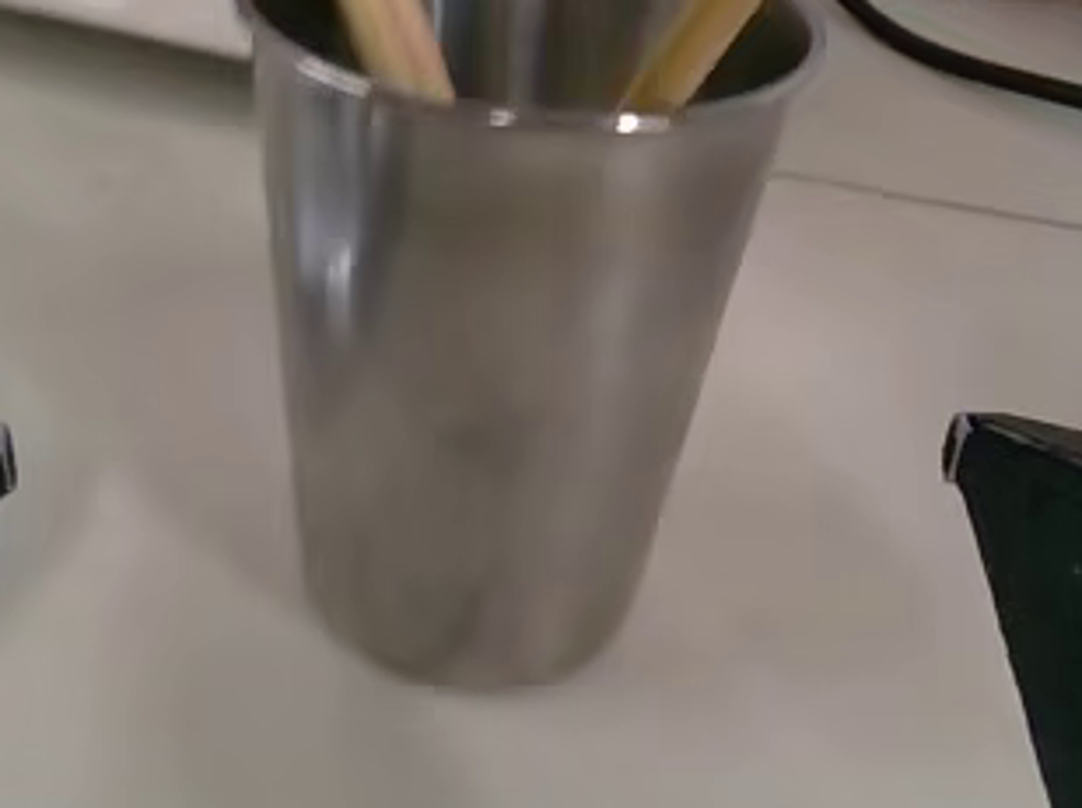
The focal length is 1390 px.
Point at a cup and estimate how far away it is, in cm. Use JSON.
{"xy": [505, 306], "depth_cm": 15.4}
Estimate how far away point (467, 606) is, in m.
0.183
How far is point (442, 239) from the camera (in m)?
0.149
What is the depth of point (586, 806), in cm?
17.5
